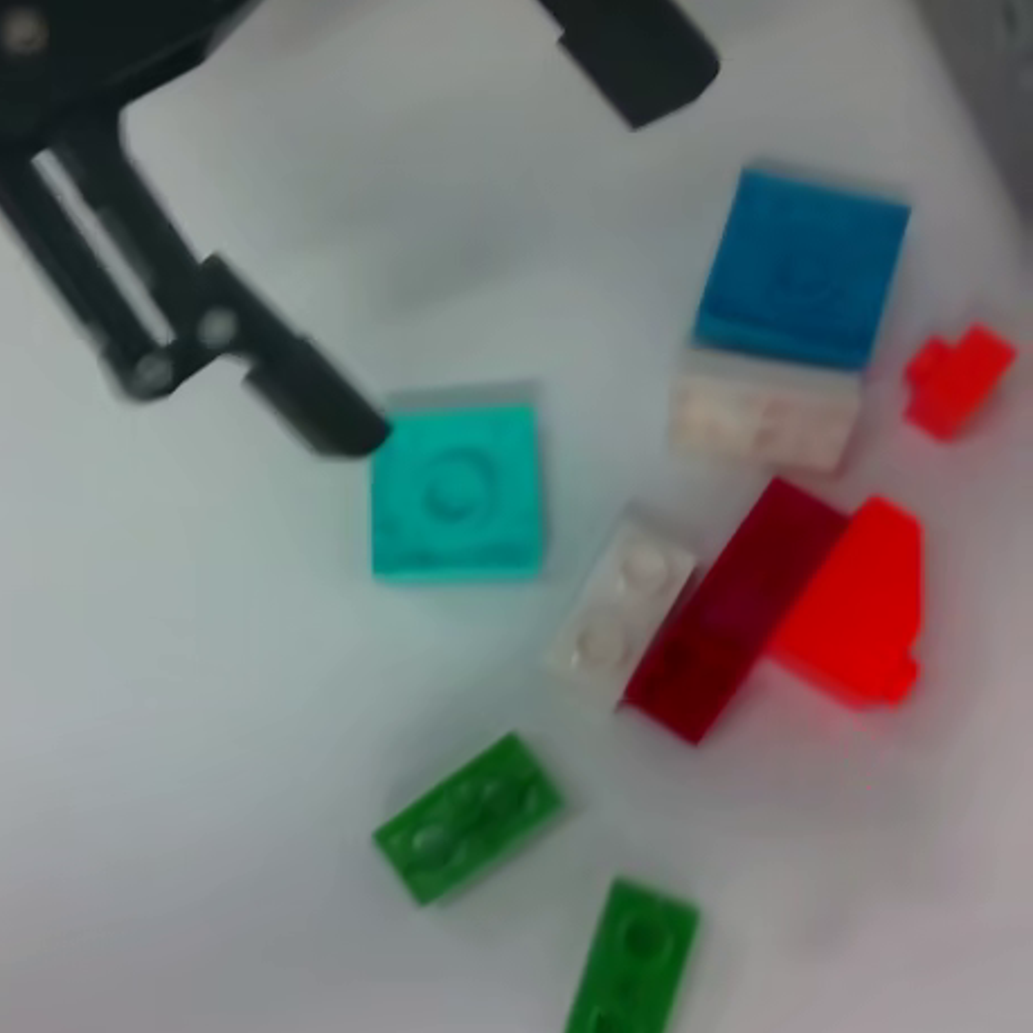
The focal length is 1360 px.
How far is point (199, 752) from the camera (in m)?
0.260
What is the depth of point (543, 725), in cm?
25.3
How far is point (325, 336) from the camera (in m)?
0.275
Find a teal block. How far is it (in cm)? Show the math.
Position in the image: (460, 489)
Edge pixels: (457, 406), (457, 581)
Apparent size = 581 − 406 = 175 px
Real size ≈ 3.4 cm
Distance from the camera = focal length × real size / apparent size = 1360 × 3.4 / 175 = 26.4 cm
